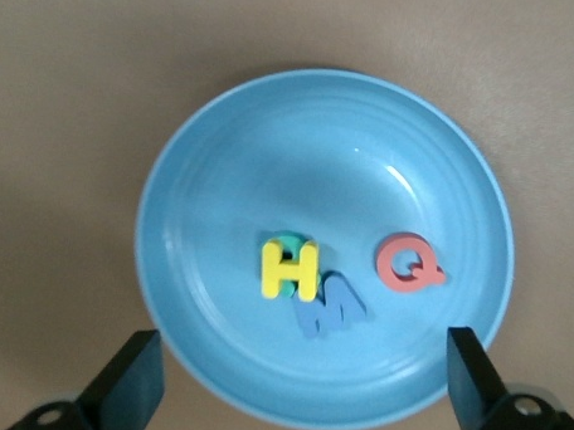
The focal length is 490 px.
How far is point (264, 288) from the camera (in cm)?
26.4
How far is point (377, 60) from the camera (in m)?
0.26
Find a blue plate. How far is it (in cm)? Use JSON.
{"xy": [332, 156], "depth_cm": 26.4}
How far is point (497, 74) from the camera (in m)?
0.26
